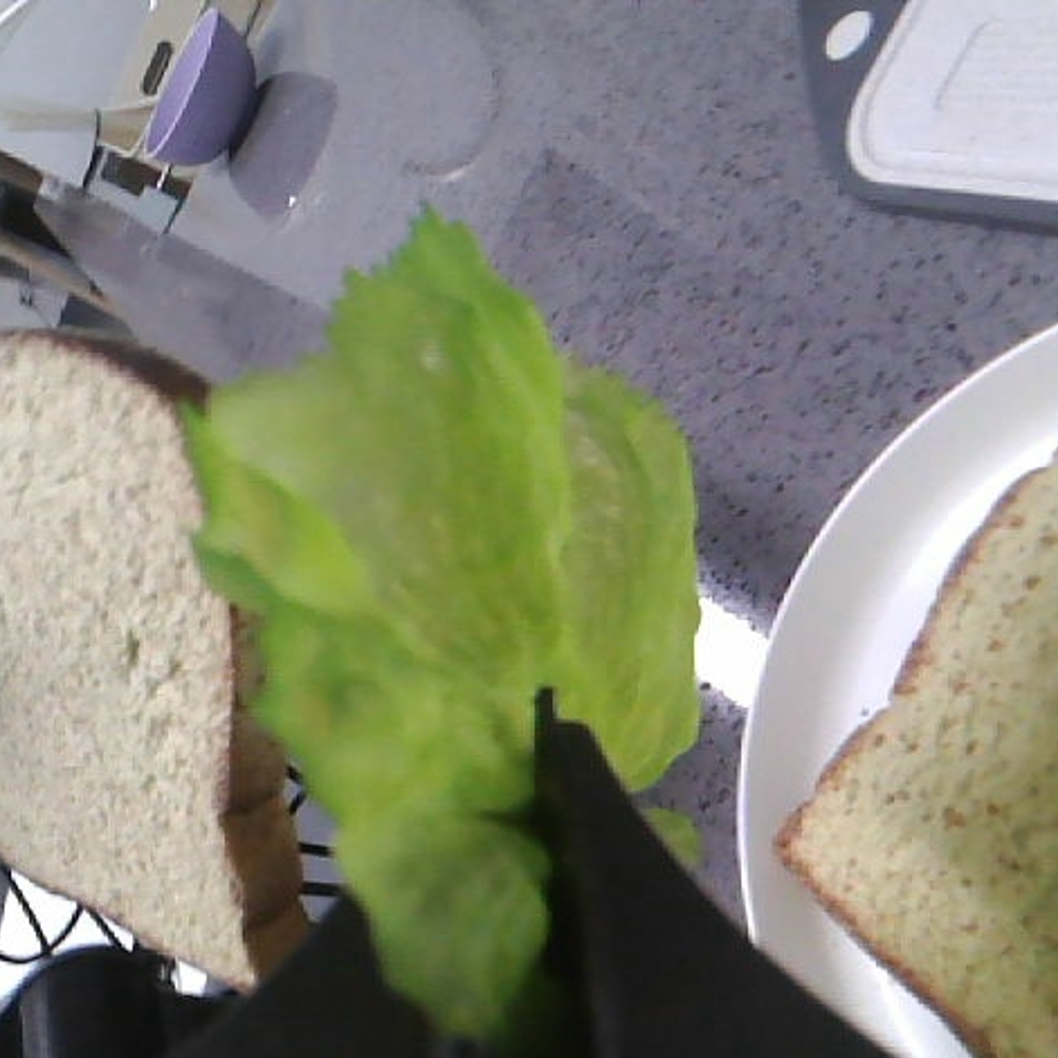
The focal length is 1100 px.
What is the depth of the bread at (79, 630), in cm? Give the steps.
True size: about 14.2 cm
Edges: (16, 334), (146, 942)
Size in the image = sqrt((146 - 16)^2 + (942 - 334)^2) = 622 px
Depth = focal length * true size / size in the image = 1100 * 14.2 / 622 = 25.1 cm
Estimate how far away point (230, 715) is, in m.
0.230
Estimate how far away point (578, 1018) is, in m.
0.083
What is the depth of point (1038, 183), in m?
0.262
